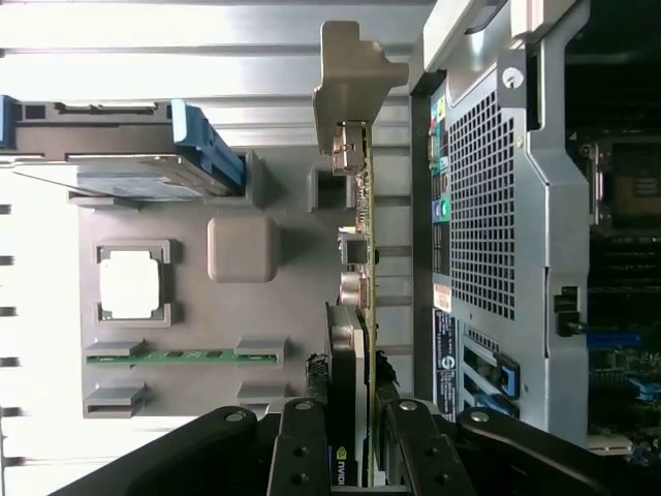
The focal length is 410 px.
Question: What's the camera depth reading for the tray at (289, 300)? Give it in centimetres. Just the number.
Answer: 31.9

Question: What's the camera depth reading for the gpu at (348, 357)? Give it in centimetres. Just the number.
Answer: 13.1

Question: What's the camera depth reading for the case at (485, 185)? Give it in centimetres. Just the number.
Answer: 21.7

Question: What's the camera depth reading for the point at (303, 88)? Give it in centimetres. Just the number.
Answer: 32.0

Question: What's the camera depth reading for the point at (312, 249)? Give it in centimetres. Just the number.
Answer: 31.9

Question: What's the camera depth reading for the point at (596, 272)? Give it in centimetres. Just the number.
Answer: 30.8

